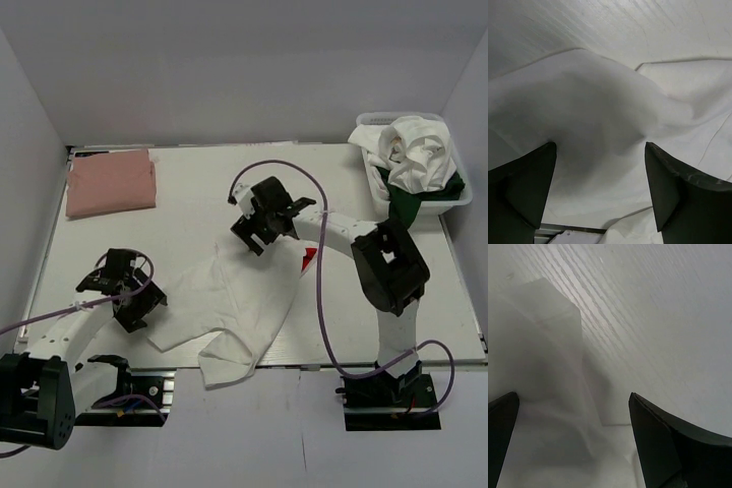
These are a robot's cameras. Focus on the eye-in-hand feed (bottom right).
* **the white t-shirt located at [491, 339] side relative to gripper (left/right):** Left
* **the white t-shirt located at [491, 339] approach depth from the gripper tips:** 0.033 meters
